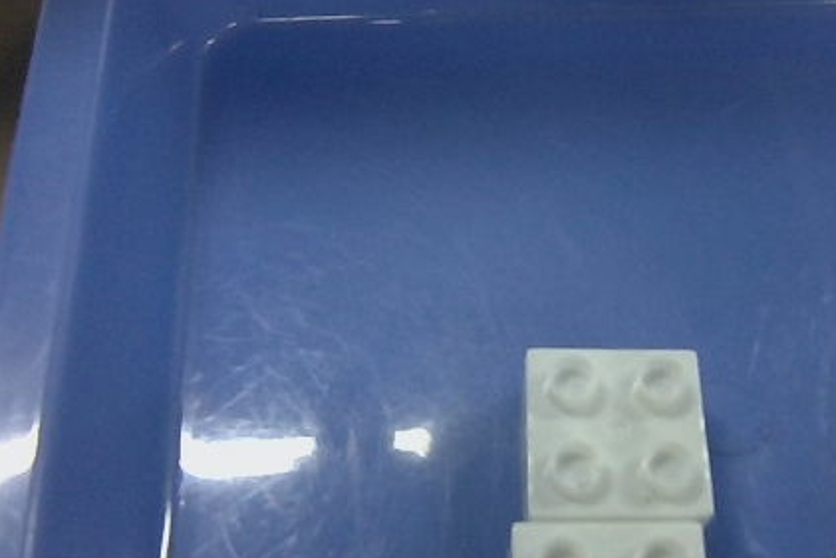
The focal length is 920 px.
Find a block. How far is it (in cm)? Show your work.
Location: (614, 423)
Endpoints: (527, 435), (703, 435)
Size in the image = 703 - 527 = 176 px
True size ≈ 3.1 cm
Distance from the camera = focal length · true size / size in the image = 920 · 3.1 / 176 = 16.2 cm
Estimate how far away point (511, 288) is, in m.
0.200
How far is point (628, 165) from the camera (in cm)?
21.7
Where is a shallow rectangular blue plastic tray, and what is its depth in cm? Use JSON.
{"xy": [394, 122], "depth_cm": 22.0}
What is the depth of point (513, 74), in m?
0.229
